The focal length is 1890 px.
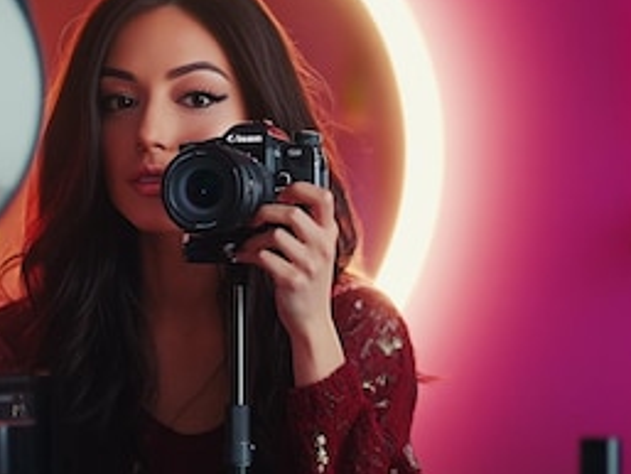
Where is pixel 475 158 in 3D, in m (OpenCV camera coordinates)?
(0.25, -0.12, 2.97)

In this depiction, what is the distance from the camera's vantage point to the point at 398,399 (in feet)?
5.57

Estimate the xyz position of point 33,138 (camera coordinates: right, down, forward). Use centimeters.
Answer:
(-13, -5, 89)

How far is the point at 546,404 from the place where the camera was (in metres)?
3.01

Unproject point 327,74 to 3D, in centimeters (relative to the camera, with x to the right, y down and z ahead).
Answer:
(2, -24, 275)

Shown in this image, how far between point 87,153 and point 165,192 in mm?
295

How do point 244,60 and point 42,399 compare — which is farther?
point 244,60

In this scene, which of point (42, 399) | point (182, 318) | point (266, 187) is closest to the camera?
point (42, 399)

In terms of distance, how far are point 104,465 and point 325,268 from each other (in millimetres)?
238

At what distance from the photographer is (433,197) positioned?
9.24ft

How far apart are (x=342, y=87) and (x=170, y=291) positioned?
1082 mm

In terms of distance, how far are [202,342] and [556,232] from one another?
1385 mm

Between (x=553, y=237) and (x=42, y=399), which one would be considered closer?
(x=42, y=399)

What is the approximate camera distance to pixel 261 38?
1.71 metres

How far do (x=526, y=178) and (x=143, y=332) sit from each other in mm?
1374

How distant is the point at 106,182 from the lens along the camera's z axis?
5.62 feet

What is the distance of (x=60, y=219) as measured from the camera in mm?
1748

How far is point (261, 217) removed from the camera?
4.85ft

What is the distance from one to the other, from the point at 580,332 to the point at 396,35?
0.59m

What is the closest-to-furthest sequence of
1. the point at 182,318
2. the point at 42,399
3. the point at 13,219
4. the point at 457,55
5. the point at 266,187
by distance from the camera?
the point at 42,399 → the point at 266,187 → the point at 182,318 → the point at 13,219 → the point at 457,55

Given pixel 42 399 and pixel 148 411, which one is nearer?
pixel 42 399

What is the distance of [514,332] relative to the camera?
2.99 metres

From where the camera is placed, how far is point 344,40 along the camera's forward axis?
2.77 metres
